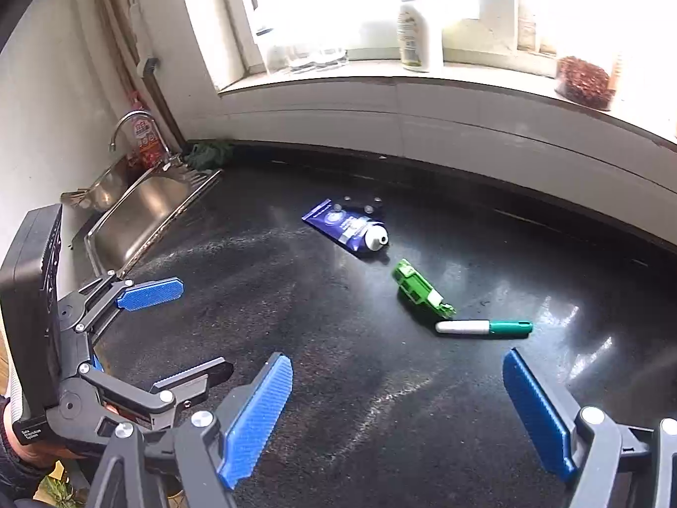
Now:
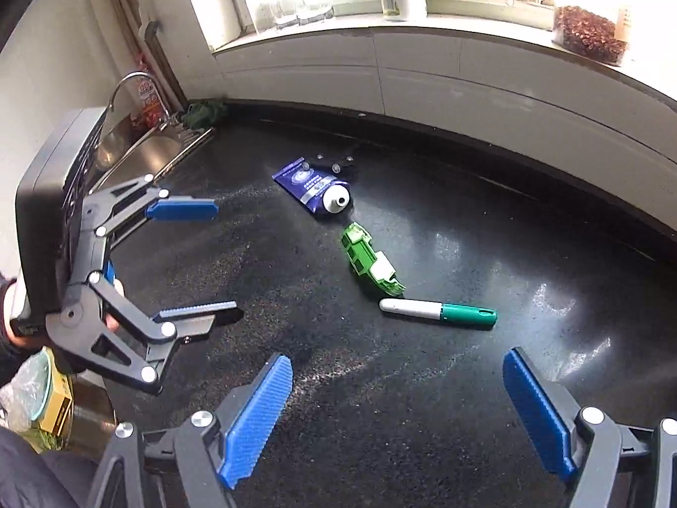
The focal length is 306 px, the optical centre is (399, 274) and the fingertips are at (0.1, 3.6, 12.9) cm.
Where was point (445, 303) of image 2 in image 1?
[491, 320]
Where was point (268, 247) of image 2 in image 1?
[315, 285]
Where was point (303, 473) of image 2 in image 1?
[372, 482]
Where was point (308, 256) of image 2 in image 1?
[358, 291]
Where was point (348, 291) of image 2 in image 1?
[404, 319]
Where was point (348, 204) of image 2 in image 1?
[387, 242]
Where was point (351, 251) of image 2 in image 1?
[405, 284]
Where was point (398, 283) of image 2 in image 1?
[451, 307]
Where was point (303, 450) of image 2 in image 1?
[387, 462]
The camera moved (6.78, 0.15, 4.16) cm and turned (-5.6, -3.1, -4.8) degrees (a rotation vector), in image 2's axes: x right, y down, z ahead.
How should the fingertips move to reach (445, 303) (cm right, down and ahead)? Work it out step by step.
Same point in image 1: (491, 320)
Lens distortion: small
Without the rotation = (491, 320) rotated by (5.6, 3.1, 4.8) degrees = (505, 299)
Parallax in x = 505 − 445 = 60 px
Pixels from centre = 505 − 399 = 106 px
Depth = (focal length × move right − pixels from centre × move ahead) ÷ parallax = (306 × 6.78 − 106 × 4.16) ÷ 60 = (2074.68 − 440.96) ÷ 60 = 1633.72 ÷ 60 = 27.2 cm
Right of the camera = (x − centre x) × depth ÷ focal length = (445 − 399) × 27.2 ÷ 306 = 4.1 cm
Down from the camera = (y − centre y) × depth ÷ focal length = (303 − 274) × 27.2 ÷ 306 = 2.6 cm
From the fingertips = (right, down, depth) − fingertips = (4.1, 2.6, 27.2) − (0.1, 3.6, 12.9) = (4.0, -1.0, 14.3) cm
Is that point where the fingertips would close? no
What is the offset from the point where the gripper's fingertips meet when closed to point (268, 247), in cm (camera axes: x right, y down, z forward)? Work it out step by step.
Same point in image 1: (315, 285)
Lens distortion: too large to triangulate
Estimated depth ≈ 32.5 cm
Right of the camera ≈ -15.0 cm
Down from the camera ≈ -3.2 cm
From the fingertips = (right, down, depth) − fingertips = (-15.0, -3.2, 32.5) − (0.1, 3.6, 12.9) = (-15.1, -6.8, 19.6) cm
Is that point where the fingertips would close? no
